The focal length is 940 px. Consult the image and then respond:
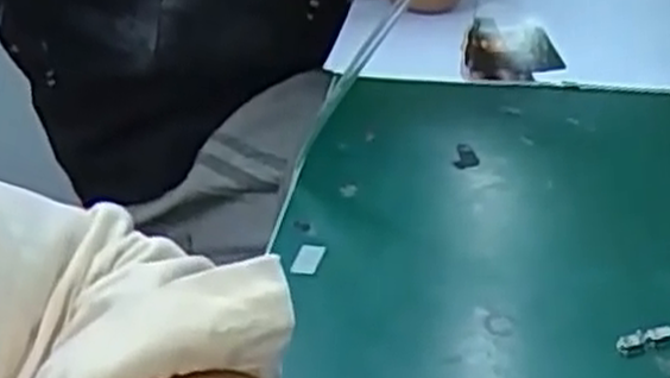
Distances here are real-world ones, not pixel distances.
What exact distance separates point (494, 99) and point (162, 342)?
360mm

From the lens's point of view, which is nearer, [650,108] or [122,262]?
[122,262]

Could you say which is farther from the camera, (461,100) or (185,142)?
(185,142)

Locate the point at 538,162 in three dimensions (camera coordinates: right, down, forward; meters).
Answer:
(0.114, -0.015, 0.520)

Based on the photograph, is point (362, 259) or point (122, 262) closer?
point (122, 262)

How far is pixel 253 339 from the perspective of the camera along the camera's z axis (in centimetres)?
28.3

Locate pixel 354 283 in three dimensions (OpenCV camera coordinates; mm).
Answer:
(10, 44, 454)

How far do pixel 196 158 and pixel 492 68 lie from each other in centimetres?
27.9

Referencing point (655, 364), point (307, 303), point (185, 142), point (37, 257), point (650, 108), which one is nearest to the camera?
point (37, 257)

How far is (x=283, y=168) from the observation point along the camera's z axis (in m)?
0.759

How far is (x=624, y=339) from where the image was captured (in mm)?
392

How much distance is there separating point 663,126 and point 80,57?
0.493 m

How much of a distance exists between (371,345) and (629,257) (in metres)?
0.134

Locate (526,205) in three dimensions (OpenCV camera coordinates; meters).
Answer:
(0.099, 0.009, 0.484)

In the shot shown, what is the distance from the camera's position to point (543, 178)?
0.503 metres

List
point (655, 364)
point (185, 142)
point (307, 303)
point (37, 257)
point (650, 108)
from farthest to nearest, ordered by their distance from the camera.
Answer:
point (185, 142) → point (650, 108) → point (307, 303) → point (655, 364) → point (37, 257)

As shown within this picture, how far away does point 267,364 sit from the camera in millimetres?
305

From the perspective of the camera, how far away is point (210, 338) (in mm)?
279

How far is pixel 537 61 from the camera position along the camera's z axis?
619mm

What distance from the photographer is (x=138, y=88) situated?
0.785 meters

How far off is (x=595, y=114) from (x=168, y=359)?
1.224 ft

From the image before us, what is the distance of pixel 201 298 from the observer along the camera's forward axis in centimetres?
28.4

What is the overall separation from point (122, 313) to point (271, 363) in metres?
0.048
